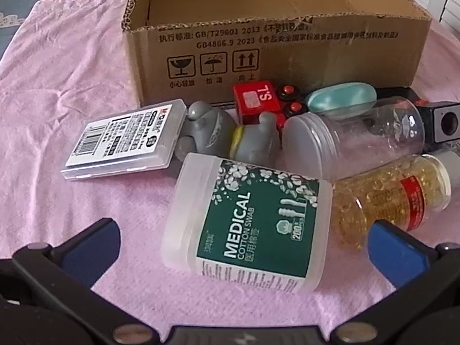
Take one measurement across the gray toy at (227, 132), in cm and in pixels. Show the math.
True size ≈ 6.2 cm
Opposite edges: (181, 130), (278, 136)
Apparent size = sqrt((278 - 181)^2 + (136 - 130)^2) = 97 px
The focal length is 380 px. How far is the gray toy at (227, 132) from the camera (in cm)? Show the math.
Depth = focal length * true size / apparent size = 380 * 6.2 / 97 = 24.3 cm
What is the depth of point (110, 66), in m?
0.348
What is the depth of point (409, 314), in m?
0.064
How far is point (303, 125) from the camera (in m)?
0.227
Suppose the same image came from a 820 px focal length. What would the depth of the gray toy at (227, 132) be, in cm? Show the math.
Depth = focal length * true size / apparent size = 820 * 6.2 / 97 = 52.4 cm
